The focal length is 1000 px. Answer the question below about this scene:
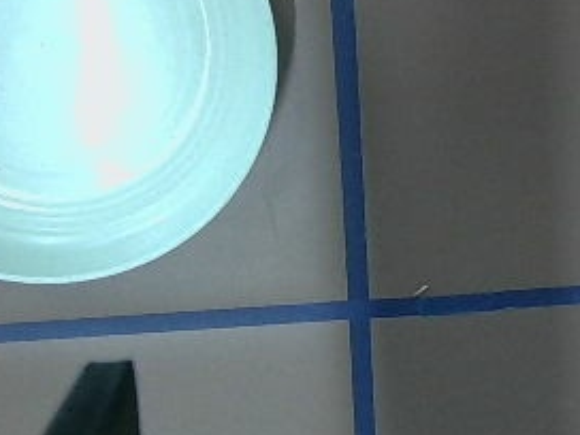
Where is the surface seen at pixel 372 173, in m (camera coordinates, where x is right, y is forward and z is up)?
(0.037, 0.447, 0.020)

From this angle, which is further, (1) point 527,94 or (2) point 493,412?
(2) point 493,412

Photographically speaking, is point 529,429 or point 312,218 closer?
point 312,218

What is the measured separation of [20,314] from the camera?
0.480m

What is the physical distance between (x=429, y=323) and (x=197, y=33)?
0.175m

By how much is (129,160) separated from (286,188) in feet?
0.230

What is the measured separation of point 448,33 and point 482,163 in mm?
62

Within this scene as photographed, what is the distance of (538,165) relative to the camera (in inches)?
17.40

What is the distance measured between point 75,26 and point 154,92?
42mm

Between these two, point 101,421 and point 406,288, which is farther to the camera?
point 406,288

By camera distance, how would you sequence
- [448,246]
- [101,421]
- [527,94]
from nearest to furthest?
[101,421] < [527,94] < [448,246]

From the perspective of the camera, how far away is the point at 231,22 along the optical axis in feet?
1.340

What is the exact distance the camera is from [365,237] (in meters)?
0.459

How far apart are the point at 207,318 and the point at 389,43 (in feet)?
0.512

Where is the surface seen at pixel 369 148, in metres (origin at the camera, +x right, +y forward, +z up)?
(0.036, 0.442, 0.031)

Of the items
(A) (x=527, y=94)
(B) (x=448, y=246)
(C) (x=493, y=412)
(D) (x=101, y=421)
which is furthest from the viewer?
(C) (x=493, y=412)

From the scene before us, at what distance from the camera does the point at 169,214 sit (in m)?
0.438

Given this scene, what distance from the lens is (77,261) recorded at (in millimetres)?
445

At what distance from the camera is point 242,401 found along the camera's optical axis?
49.6 centimetres

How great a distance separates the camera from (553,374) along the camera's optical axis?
1.591ft

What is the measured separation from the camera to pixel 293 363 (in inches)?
19.14

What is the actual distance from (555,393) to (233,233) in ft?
0.580

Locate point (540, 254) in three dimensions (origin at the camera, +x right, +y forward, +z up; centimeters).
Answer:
(11.6, 46.0, -1.7)
